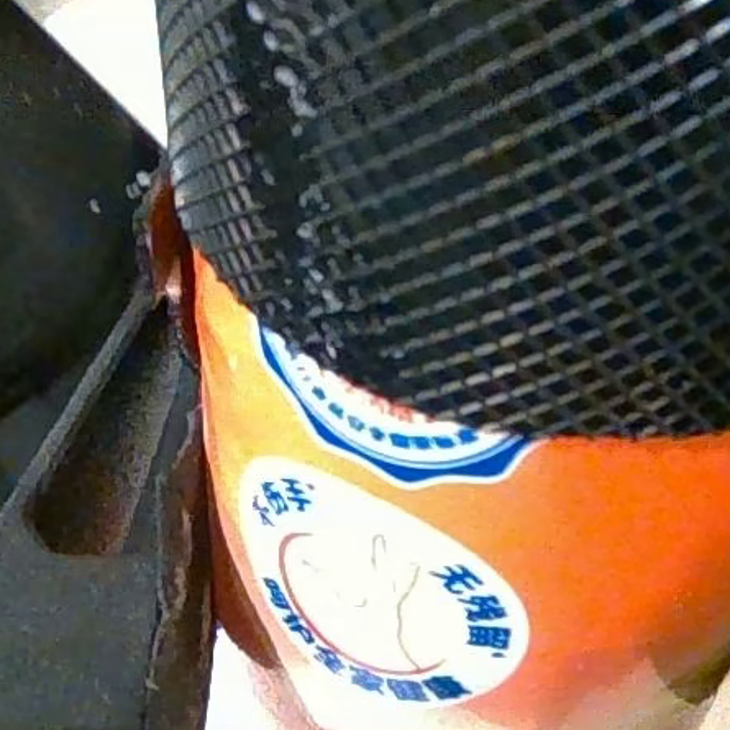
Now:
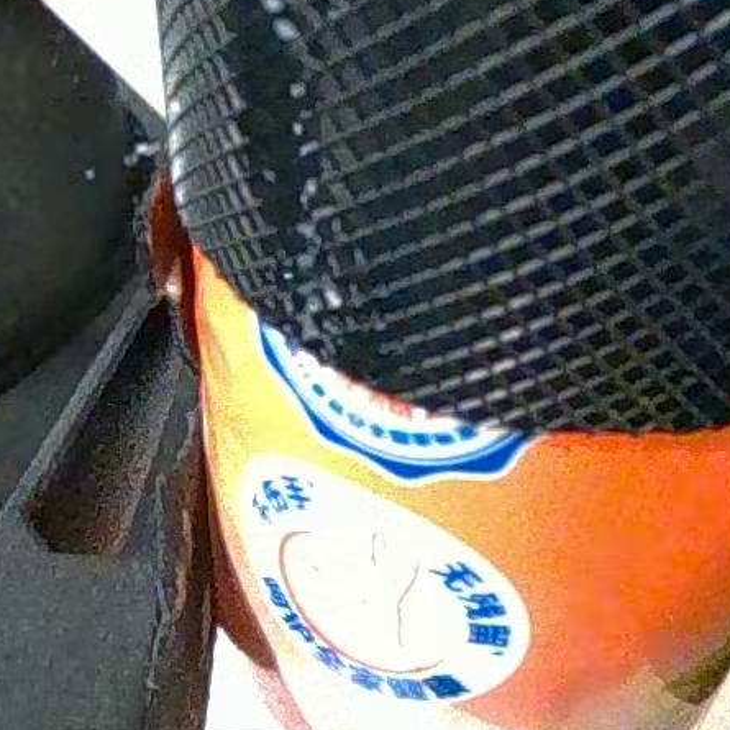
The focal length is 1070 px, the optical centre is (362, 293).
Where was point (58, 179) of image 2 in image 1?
[66, 200]
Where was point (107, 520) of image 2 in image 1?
on the gripper
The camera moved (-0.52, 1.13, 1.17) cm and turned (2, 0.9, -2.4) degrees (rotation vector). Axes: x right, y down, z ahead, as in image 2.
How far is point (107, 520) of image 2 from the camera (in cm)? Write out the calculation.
In image 1: it moves with the camera, so can't triangulate
Depth ≈ 8.8 cm
